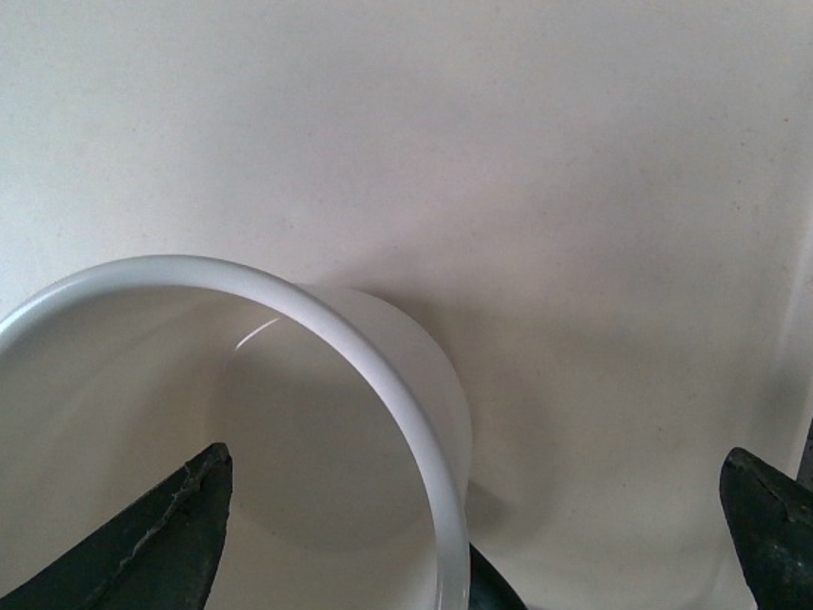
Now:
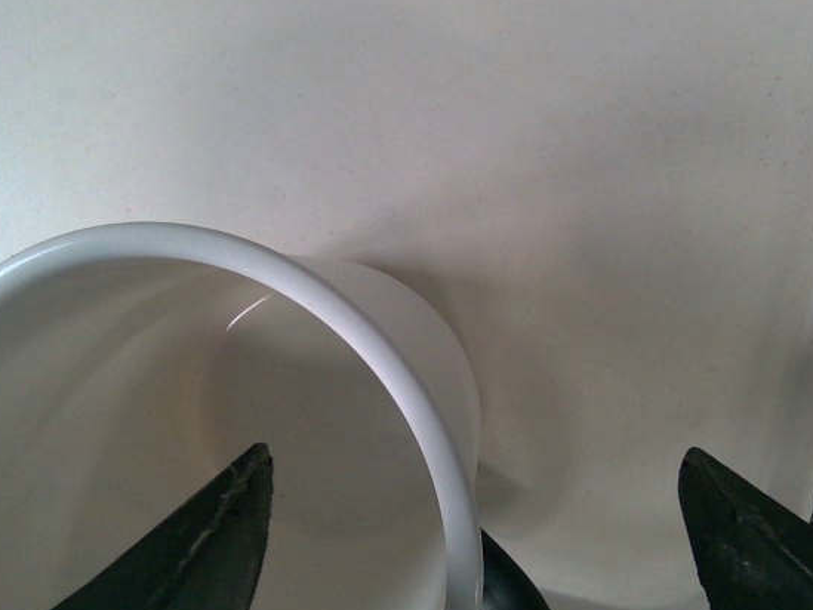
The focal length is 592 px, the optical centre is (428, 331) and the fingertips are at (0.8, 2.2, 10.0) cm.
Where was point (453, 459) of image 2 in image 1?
[444, 470]
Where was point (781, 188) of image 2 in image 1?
[753, 230]
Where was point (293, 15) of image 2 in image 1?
[304, 61]
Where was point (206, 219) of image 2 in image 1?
[218, 248]
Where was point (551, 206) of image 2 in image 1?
[541, 241]
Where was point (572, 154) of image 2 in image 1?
[560, 194]
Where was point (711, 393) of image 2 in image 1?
[689, 419]
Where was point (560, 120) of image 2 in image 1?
[550, 163]
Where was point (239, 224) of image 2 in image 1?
[248, 253]
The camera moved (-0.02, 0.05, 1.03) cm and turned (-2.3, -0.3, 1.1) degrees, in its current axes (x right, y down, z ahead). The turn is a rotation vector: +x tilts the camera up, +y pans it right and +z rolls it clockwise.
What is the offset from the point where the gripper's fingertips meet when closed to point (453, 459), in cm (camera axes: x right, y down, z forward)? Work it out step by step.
Match in image 1: (444, 470)
Lens distortion: small, but the shift is too small to rely on once the turn is undone
Estimated depth ≈ 7.6 cm
Right of the camera = (x - centre x) × depth / focal length = (453 - 428) × 7.6 / 592 = 0.3 cm
Down from the camera = (y - centre y) × depth / focal length = (459 - 331) × 7.6 / 592 = 1.6 cm
From the fingertips = (right, down, depth) - fingertips = (0.3, 1.6, 7.6) - (0.8, 2.2, 10.0) = (-0.5, -0.6, -2.4) cm
Is that point where the fingertips would close? maybe
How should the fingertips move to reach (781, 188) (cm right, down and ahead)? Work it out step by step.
Match in image 1: (753, 230)
Lens distortion: small
Corrected for the turn = (753, 230) rotated by (2.3, 0.3, -1.1) degrees = (757, 199)
Shift in x = 757 - 781 = -24 px
Pixels from centre = 757 - 428 = 329 px
Depth = (focal length × move right - pixels from centre × move ahead) / shift = (592 × (-0.02) - 329 × 1.03) / (-24) = (-11.84 - 338.87) / (-24) = -350.71 / (-24) = 14.6 cm
Right of the camera = (x - centre x) × depth / focal length = (781 - 428) × 14.6 / 592 = 8.7 cm
Down from the camera = (y - centre y) × depth / focal length = (188 - 331) × 14.6 / 592 = -3.5 cm
From the fingertips = (right, down, depth) - fingertips = (8.7, -3.5, 14.6) - (0.8, 2.2, 10.0) = (7.9, -5.7, 4.6) cm
Is that point where the fingertips would close? no
